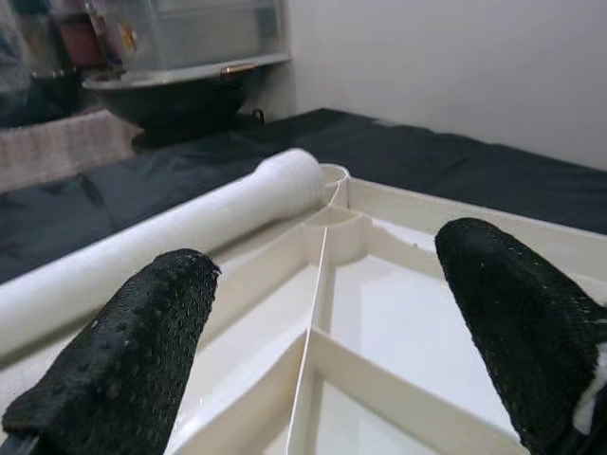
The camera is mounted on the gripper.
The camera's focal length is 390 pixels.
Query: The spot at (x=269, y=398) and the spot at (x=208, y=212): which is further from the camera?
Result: the spot at (x=208, y=212)
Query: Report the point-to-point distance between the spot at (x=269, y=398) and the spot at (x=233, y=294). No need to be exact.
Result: ~8 cm
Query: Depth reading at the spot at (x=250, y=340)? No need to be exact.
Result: ~22 cm
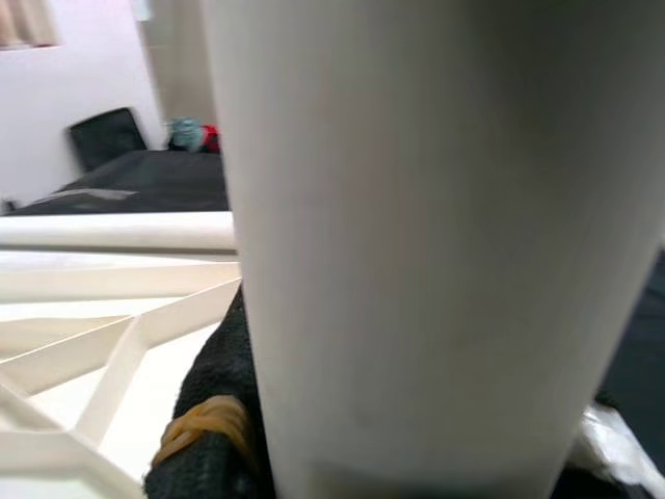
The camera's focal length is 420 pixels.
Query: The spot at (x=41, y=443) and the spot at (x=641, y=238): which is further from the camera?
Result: the spot at (x=41, y=443)
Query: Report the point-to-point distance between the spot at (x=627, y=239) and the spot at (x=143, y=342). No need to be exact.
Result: ~32 cm
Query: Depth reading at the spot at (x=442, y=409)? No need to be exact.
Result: ~6 cm
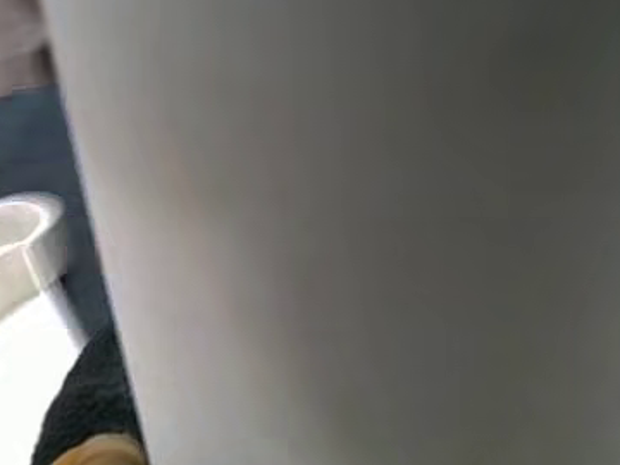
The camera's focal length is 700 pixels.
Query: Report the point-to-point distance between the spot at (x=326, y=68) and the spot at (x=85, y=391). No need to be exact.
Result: ~5 cm
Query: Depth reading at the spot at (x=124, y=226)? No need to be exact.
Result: ~5 cm
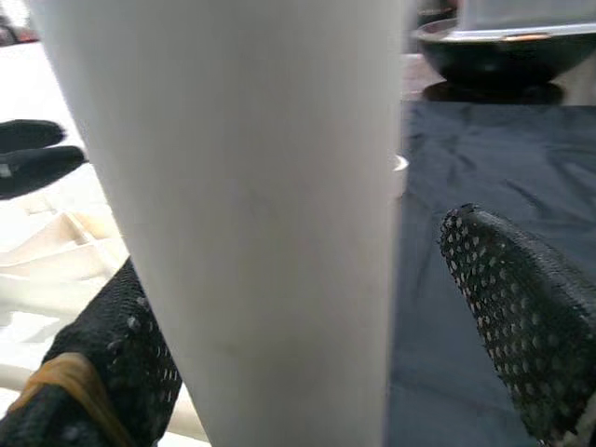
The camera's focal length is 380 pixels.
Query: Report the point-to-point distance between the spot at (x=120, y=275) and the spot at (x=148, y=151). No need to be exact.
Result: ~4 cm
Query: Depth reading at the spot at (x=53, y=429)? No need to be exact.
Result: ~5 cm
